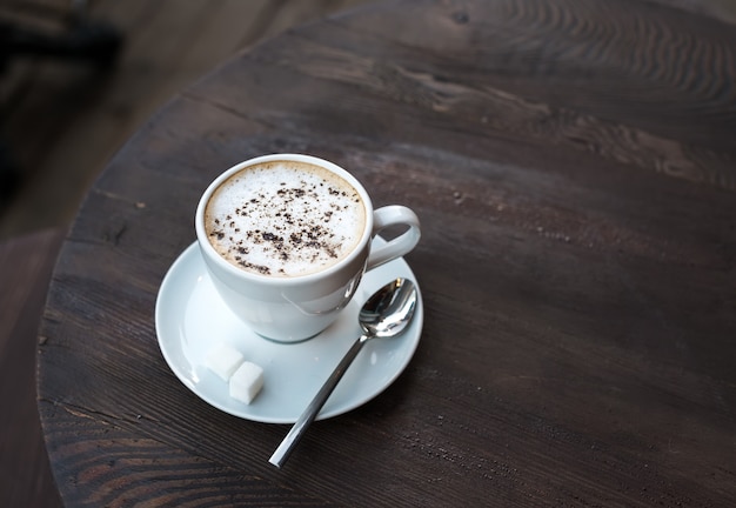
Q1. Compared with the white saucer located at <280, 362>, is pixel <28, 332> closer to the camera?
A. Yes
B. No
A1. B

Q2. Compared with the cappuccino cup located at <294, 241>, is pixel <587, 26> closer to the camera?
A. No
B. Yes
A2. A

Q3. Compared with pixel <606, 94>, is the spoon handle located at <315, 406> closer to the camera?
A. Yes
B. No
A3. A

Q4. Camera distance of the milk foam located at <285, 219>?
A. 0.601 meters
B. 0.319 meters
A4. A

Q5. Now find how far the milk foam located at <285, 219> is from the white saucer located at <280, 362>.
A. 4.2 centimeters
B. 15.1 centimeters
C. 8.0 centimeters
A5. C

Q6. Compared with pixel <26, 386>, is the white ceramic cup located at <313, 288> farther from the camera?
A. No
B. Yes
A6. A

